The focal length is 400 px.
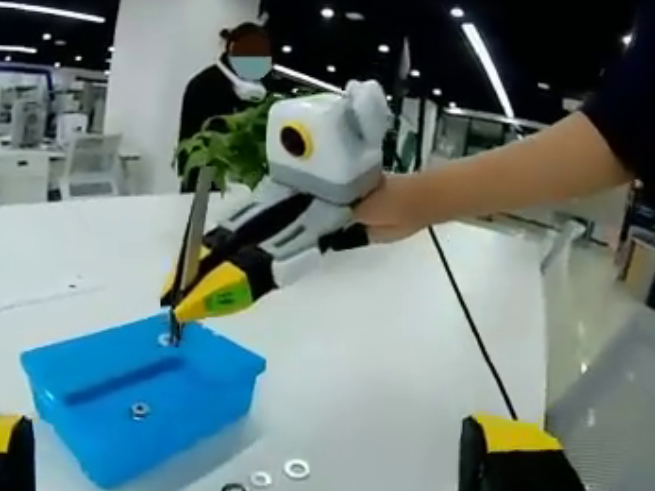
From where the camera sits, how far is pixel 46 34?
4.003 metres

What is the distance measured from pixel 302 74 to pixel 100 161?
343.7 cm

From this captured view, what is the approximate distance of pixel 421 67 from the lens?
500.1 cm

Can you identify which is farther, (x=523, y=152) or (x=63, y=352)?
(x=523, y=152)

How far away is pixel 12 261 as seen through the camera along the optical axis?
1.588ft

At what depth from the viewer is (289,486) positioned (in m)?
0.246

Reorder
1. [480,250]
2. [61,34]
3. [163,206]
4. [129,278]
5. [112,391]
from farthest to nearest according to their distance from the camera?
[61,34] > [480,250] > [163,206] > [129,278] > [112,391]

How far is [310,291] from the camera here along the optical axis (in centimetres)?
63.4

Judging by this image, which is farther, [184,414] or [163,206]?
[163,206]

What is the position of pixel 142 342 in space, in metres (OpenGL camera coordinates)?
(-0.167, -0.091, -0.330)

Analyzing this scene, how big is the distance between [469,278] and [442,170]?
0.642 m

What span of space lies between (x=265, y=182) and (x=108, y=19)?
543.1cm

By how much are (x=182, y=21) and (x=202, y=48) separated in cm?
32.1

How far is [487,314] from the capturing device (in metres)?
0.671

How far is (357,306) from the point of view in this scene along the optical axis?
23.92 inches

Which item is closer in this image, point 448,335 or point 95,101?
point 448,335

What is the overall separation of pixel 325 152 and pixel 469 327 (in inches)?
18.00

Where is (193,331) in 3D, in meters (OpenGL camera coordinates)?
(-0.123, -0.081, -0.350)

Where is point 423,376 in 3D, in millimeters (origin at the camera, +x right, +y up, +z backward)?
(116, -149, -436)

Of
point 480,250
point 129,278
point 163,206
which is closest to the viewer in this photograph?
point 129,278

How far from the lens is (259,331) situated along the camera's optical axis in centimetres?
47.0

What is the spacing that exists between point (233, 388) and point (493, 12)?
4515 millimetres

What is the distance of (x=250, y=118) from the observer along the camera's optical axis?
812 millimetres
